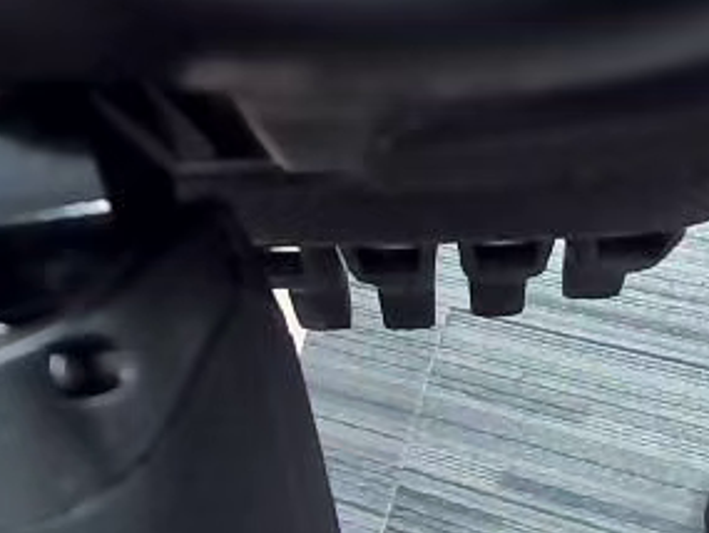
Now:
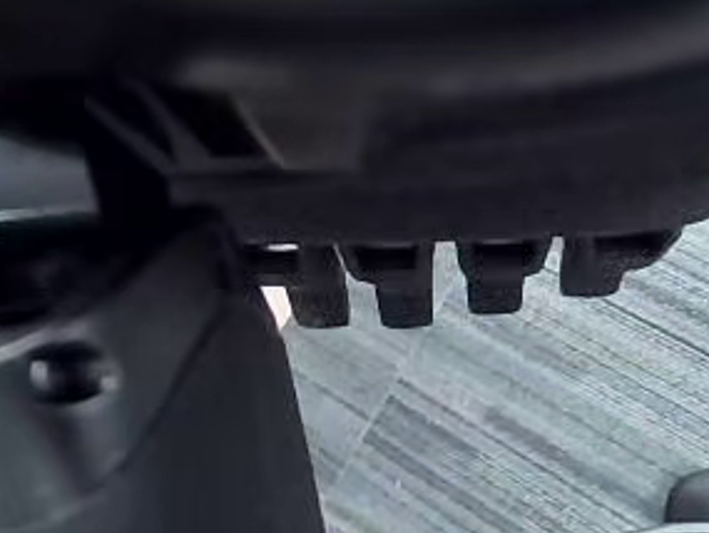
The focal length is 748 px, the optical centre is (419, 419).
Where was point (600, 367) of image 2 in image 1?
[601, 405]
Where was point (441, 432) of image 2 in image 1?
[460, 508]
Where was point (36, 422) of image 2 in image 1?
on the gripper
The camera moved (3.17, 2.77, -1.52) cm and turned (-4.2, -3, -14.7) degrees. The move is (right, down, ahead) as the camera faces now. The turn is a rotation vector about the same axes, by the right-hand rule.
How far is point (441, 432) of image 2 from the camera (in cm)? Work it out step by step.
Same point in image 1: (460, 508)
Lens distortion: small
With the camera's turn undone = (460, 508) rotated by (4.2, 3, 14.7) degrees = (482, 466)
Disparity in x = 482 − 441 = 41 px
Pixels from centre = 482 − 419 = 63 px
Depth = (focal length × move right − pixels from centre × move ahead) / disparity = (748 × 3.17 − 63 × (-1.52)) / 41 = (2371.16 − (-95.76)) / 41 = 2466.92 / 41 = 60.2 cm
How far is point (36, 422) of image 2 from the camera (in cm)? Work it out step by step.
Same point in image 1: it moves with the camera, so can't triangulate
Depth ≈ 5.0 cm
